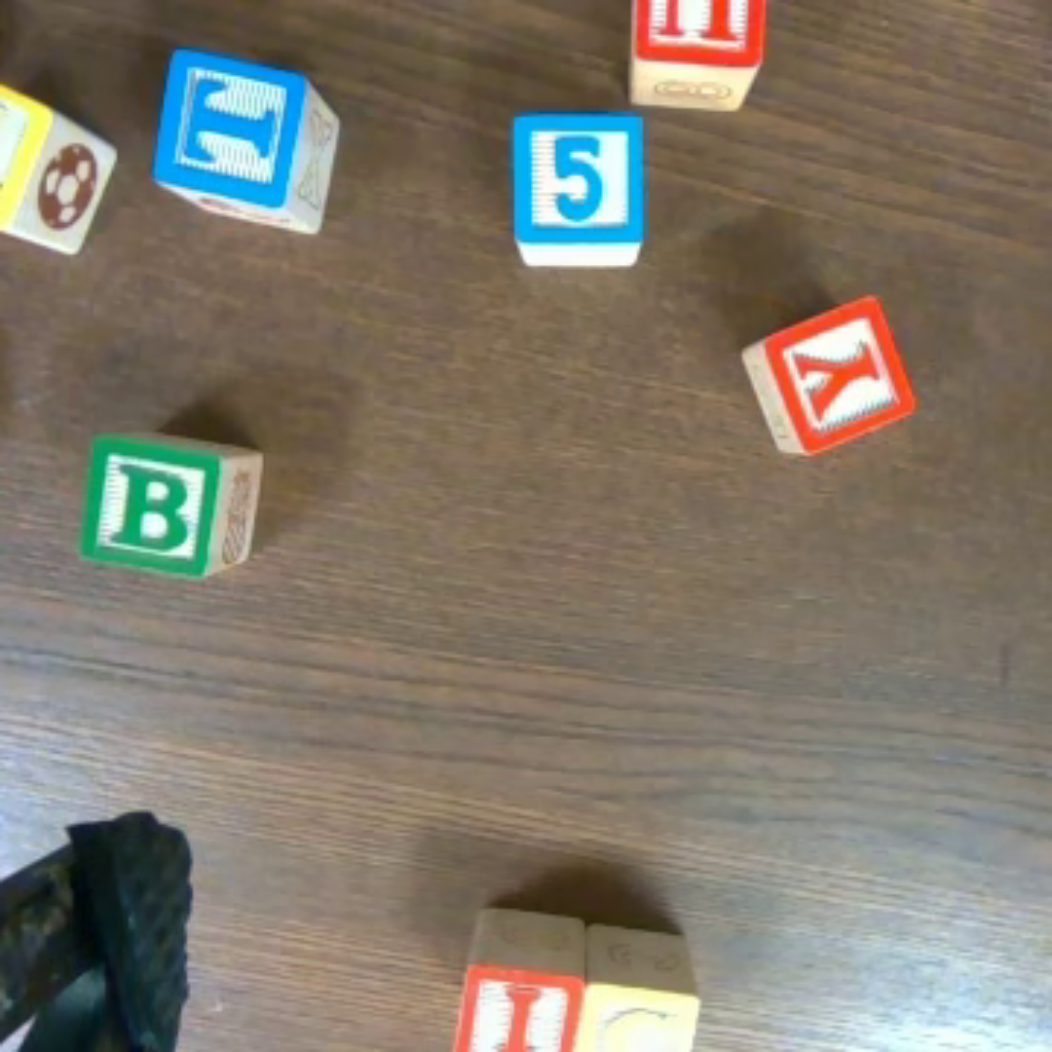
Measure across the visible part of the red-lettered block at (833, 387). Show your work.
Real span ≈ 3.0 cm
Edges: (807, 321), (853, 438)
Apparent span = √((853 − 807)² + (438 − 321)²) = 126 px
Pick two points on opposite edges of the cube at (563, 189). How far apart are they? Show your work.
Real span ≈ 2.9 cm
Edges: (515, 189), (641, 189)
Apparent span = 641 − 515 = 126 px
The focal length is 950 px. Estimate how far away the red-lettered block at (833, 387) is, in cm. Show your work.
Depth = focal length × real span ÷ apparent span = 950 × 3.0 ÷ 126 = 22.6 cm
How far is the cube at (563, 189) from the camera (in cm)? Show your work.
Depth = focal length × real span ÷ apparent span = 950 × 2.9 ÷ 126 = 21.9 cm
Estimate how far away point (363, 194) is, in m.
0.245
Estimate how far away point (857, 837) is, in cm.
27.3
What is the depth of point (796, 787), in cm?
27.0
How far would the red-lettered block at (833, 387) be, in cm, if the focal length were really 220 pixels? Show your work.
Depth = focal length × real span ÷ apparent span = 220 × 3.0 ÷ 126 = 5.2 cm
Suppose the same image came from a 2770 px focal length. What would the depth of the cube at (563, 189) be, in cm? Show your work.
Depth = focal length × real span ÷ apparent span = 2770 × 2.9 ÷ 126 = 63.8 cm
